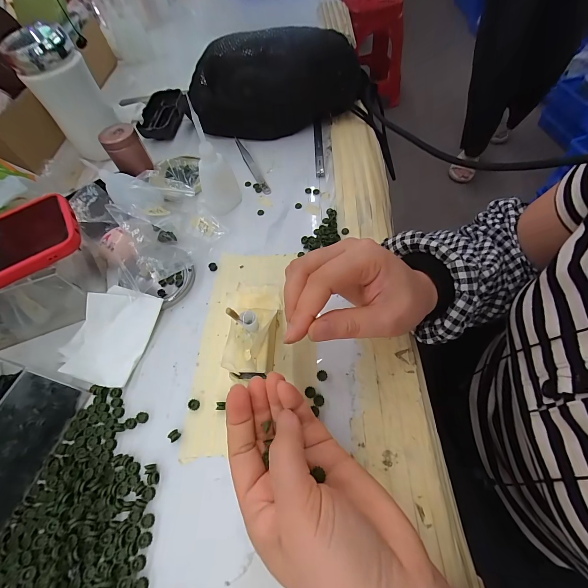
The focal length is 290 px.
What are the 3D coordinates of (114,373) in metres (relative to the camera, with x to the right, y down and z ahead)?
(-0.162, 0.072, 0.266)

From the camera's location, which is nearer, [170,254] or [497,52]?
[170,254]

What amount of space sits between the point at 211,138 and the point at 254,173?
0.395 feet

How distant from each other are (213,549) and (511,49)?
147.7cm

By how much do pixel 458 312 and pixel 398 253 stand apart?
0.247ft

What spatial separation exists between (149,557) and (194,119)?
51.1 cm

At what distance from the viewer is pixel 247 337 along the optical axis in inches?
9.59

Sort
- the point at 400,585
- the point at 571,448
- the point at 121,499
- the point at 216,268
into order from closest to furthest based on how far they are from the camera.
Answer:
the point at 400,585
the point at 571,448
the point at 121,499
the point at 216,268

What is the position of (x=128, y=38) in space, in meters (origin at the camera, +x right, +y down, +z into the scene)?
(-0.343, -0.531, 0.611)

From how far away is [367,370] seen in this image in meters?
0.254

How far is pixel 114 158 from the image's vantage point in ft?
1.235

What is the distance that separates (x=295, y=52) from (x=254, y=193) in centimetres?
18.1

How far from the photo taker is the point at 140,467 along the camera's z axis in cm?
23.0

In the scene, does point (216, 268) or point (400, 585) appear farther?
point (216, 268)

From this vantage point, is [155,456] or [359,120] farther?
[359,120]

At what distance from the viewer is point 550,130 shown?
1.565m

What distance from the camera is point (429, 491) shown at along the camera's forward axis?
0.207 m

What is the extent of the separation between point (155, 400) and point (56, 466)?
0.271 ft

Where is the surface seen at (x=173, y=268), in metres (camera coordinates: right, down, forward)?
(-0.133, -0.028, 0.325)

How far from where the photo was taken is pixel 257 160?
40.7 cm

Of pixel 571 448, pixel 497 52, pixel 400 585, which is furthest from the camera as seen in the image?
pixel 497 52

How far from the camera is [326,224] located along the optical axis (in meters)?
0.342

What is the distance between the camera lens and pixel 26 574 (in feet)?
0.644
